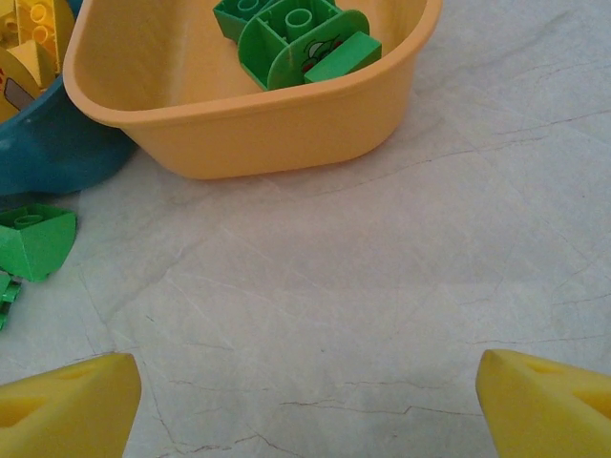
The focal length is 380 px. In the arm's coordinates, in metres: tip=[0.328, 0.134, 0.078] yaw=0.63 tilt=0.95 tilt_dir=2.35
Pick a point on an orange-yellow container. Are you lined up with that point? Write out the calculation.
Orange-yellow container: at (154, 71)
Spot straight below the gripper: (341, 390)
Offset right in the image ≈ -0.099 m
Offset up in the image ≈ 0.178 m
Image right, in the arm's axes = (cos(yaw), sin(yaw)) = (cos(0.63), sin(0.63)) = (0.808, 0.589)
Image up, in the arm's axes = (-sin(yaw), cos(yaw)) = (-0.589, 0.808)
Move = offset right · image right + offset up · image up = -0.099 · (0.808, 0.589) + 0.178 · (-0.589, 0.808) = (-0.185, 0.086) m
Target = tip + move = (0.328, 0.134) + (-0.185, 0.086) = (0.143, 0.220) m
Length of the move = √((-0.185)² + 0.086²) = 0.204 m
Lined up (within 0.02 m)? 0.204 ≥ 0.02, so no
